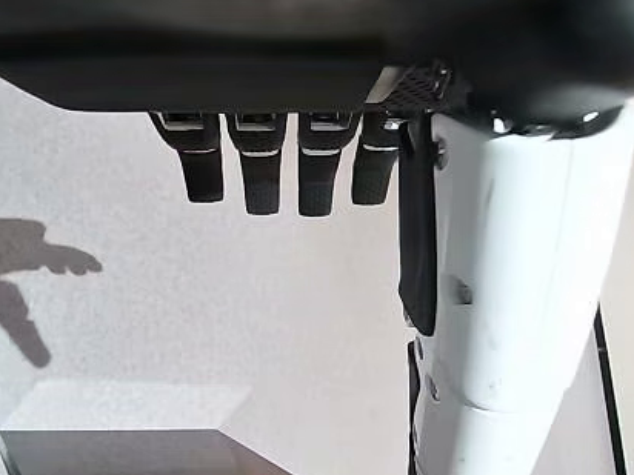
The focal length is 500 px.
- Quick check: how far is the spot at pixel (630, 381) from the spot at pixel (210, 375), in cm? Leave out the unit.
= 138.0
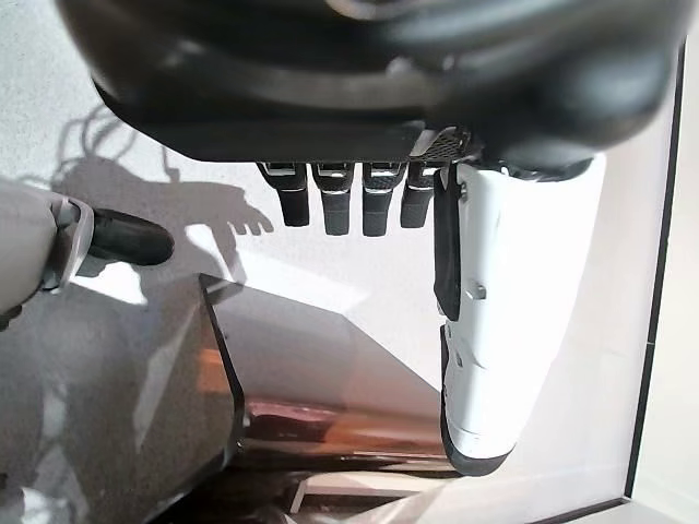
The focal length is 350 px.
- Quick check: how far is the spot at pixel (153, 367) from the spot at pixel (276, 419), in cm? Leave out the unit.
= 38.3
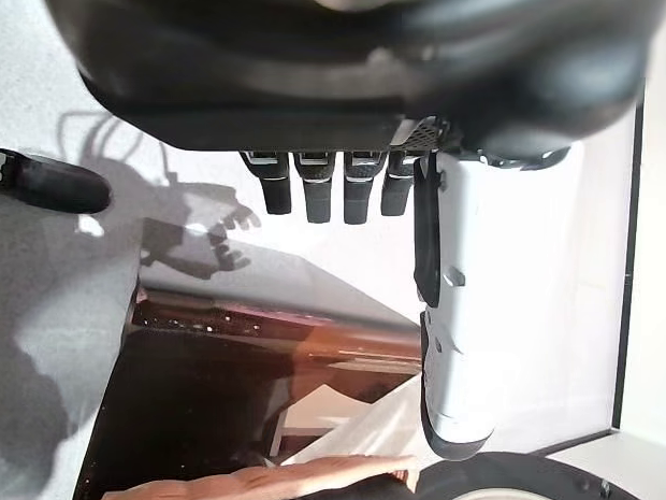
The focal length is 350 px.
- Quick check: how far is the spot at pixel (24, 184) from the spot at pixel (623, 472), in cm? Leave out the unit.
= 161.5
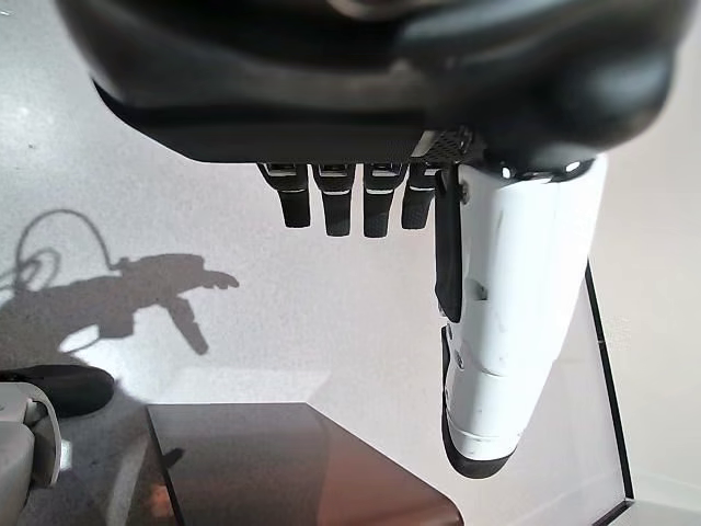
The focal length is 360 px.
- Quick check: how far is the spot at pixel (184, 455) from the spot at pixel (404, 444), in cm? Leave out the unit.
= 55.1
